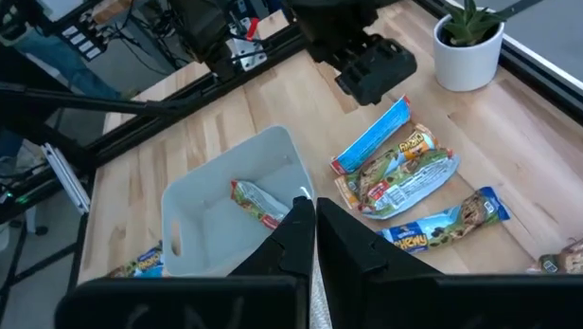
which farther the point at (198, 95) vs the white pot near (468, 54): point at (198, 95)
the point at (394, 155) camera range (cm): 37.0
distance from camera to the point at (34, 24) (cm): 140.4
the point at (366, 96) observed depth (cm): 25.1
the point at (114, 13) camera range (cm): 136.0
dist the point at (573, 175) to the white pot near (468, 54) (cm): 16.7
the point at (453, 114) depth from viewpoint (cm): 39.7
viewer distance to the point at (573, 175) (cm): 30.8
